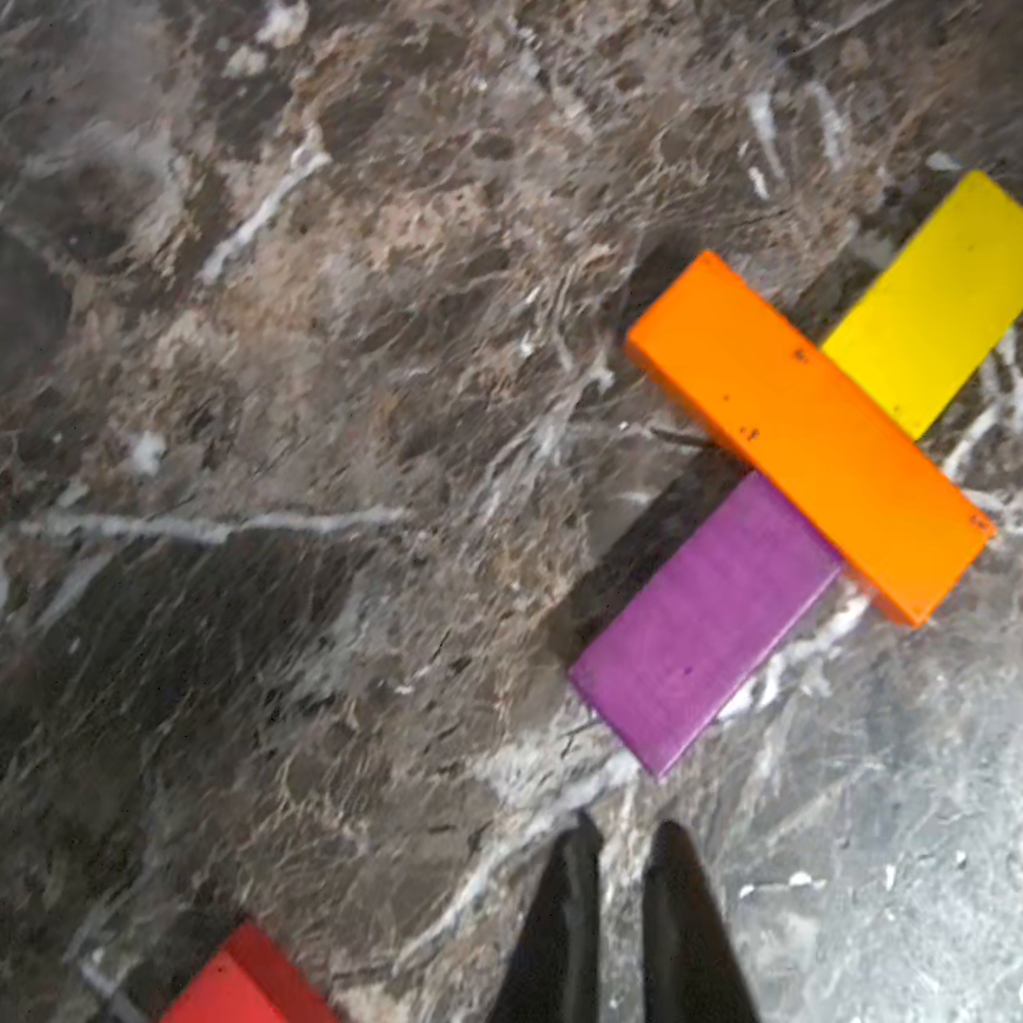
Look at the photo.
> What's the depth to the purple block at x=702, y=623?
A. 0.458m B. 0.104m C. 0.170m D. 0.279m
C
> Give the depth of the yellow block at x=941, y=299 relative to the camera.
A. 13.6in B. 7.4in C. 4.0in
B
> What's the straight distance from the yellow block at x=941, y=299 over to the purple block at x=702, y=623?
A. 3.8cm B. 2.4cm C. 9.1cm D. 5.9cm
C
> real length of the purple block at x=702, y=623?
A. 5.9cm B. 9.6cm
A
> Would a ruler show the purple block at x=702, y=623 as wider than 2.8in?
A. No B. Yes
A
